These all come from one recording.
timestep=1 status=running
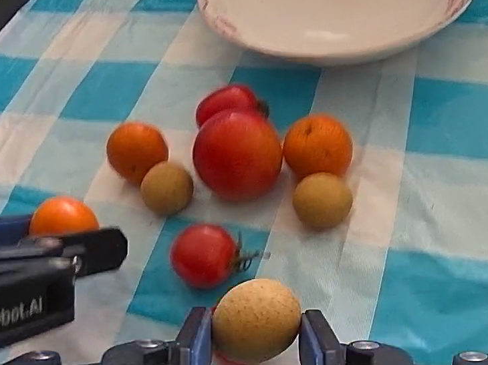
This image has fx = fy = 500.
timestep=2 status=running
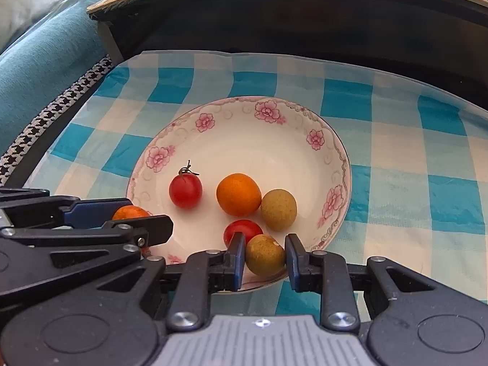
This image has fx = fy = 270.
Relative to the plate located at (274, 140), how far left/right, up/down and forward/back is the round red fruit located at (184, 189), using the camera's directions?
left: 7.4 cm; down: 4.3 cm; back: 3.7 cm

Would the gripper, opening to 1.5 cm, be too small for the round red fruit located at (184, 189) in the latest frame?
yes

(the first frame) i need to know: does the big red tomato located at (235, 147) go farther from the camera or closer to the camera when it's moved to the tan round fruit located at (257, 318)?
closer

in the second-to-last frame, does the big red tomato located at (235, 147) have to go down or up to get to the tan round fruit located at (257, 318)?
down

